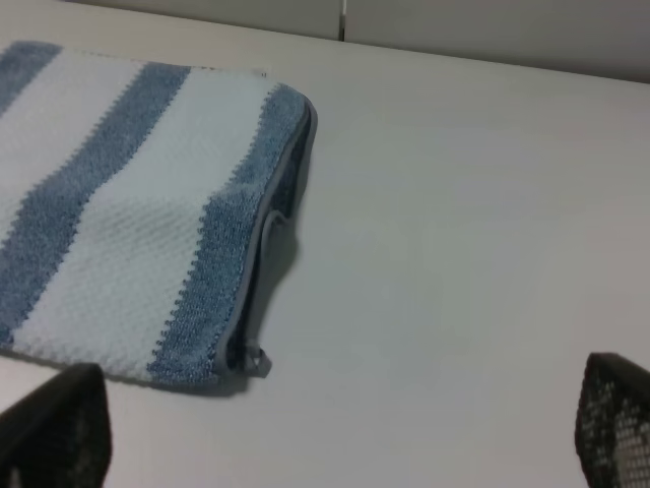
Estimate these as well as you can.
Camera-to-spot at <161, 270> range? That's 0.432 m.
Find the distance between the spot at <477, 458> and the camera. Around 0.374 m.
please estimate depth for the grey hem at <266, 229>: Estimated at 0.439 m.
